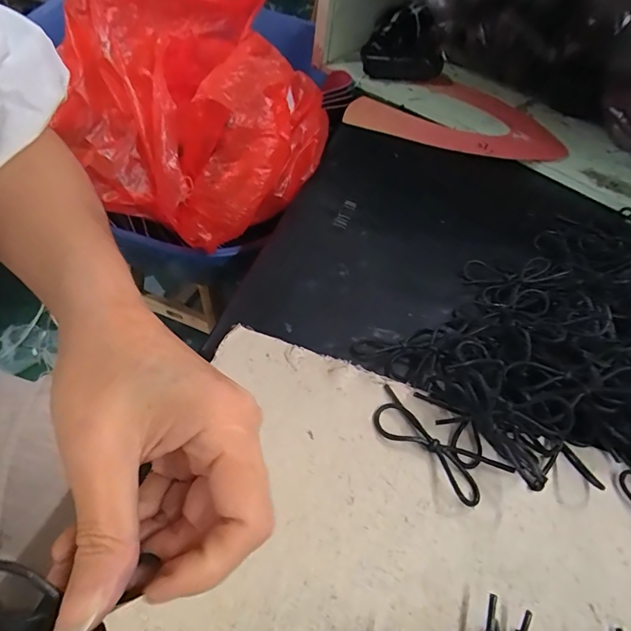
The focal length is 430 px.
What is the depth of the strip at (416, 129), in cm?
56.7
